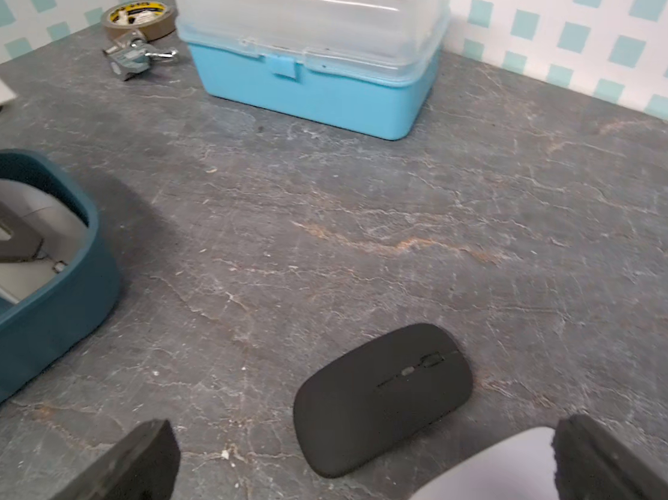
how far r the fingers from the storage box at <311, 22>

approximately 34.9 cm

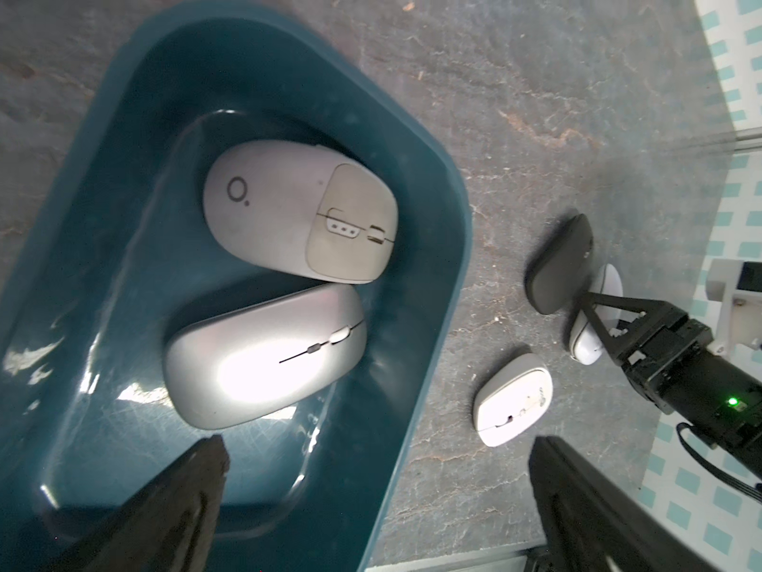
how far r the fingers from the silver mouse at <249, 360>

approximately 9.2 cm

